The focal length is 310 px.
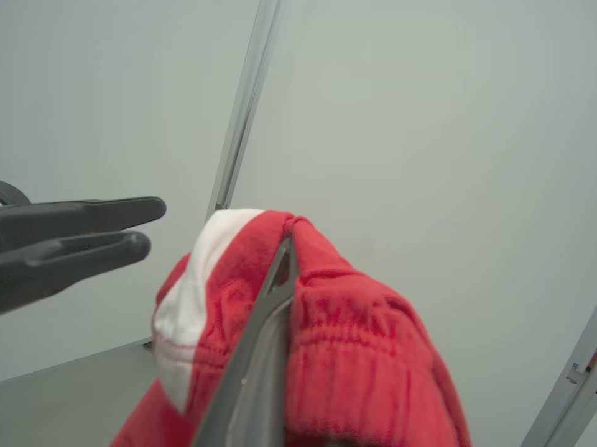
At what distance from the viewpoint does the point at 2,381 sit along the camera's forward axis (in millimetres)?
597

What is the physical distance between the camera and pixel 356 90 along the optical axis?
0.783m

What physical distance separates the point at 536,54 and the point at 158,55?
0.779 meters

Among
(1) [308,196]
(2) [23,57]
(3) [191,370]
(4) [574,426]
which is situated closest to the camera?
(3) [191,370]

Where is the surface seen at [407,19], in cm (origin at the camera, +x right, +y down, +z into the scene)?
(25.8, -48.6, 71.6)

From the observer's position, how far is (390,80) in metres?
0.739

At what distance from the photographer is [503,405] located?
620 millimetres

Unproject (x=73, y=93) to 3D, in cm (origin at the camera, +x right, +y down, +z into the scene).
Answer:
(-41.4, -24.1, 53.8)

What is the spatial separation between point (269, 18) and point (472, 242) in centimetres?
78.8

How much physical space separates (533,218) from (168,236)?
2.799 ft

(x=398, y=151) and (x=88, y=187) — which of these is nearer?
(x=88, y=187)

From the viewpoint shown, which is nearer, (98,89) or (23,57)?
(23,57)

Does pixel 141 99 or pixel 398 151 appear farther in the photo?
pixel 398 151

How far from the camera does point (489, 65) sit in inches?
25.13

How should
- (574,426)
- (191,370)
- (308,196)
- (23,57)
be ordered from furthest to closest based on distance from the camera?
(308,196) > (574,426) > (23,57) > (191,370)

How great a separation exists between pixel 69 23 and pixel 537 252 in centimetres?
96.1

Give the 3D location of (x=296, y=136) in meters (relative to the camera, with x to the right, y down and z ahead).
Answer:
(-0.004, -0.250, 0.874)

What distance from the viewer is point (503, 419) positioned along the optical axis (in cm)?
61.8

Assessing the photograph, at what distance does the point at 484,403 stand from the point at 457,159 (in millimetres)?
521

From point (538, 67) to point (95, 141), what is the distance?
900mm

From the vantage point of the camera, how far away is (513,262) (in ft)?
2.030

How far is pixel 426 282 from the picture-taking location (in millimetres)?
700

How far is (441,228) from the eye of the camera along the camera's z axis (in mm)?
687
